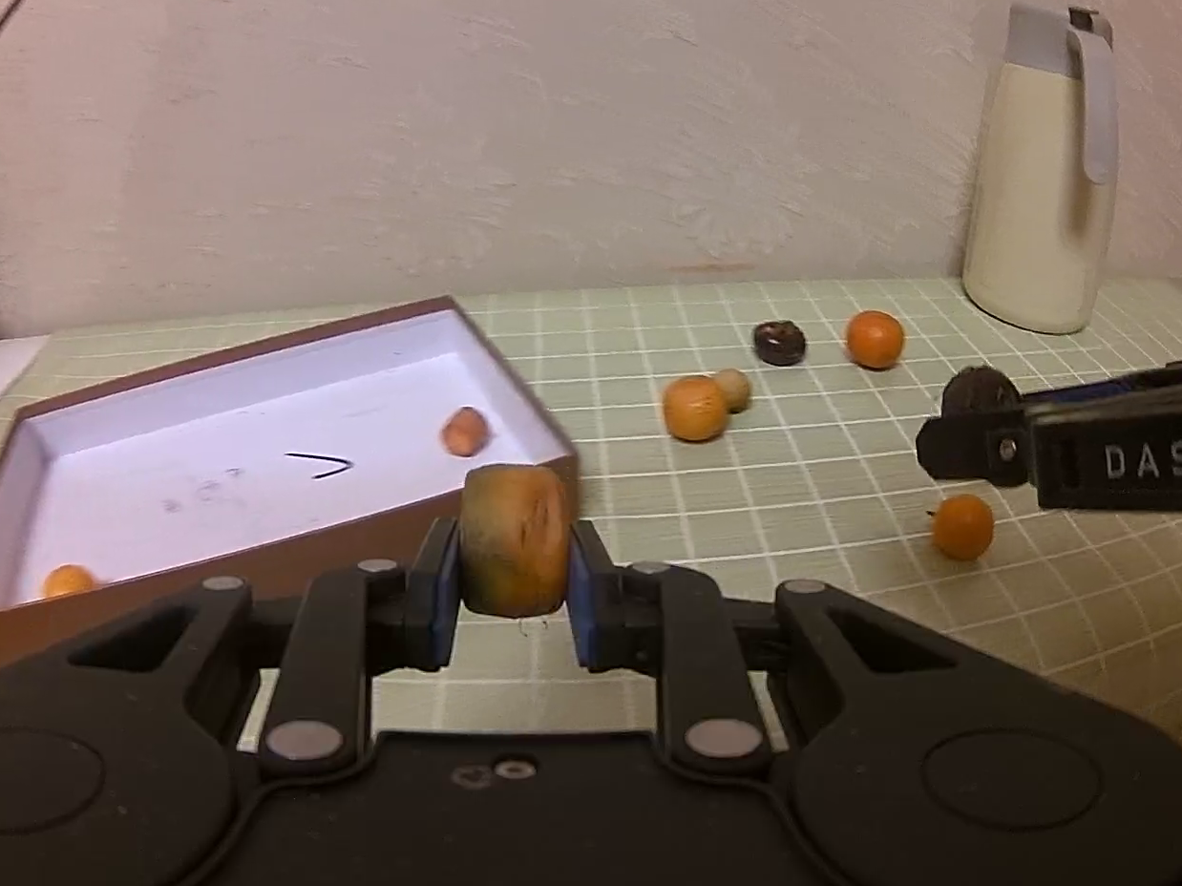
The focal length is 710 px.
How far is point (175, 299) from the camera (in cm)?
63.7
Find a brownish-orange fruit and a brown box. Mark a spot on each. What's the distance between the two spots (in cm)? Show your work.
Brownish-orange fruit: pixel (516, 539), depth ~ 13.6 cm
Brown box: pixel (267, 552), depth ~ 29.1 cm
Gap in the image plane ~ 12.0 cm
Depth gap = 29.1 - 13.6 = 15.5 cm
Distance = sqrt(gap in the image plane**2 + depth gap**2) = sqrt(12.0**2 + 15.5**2) = 19.6 cm
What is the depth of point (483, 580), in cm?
13.5
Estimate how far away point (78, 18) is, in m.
0.499
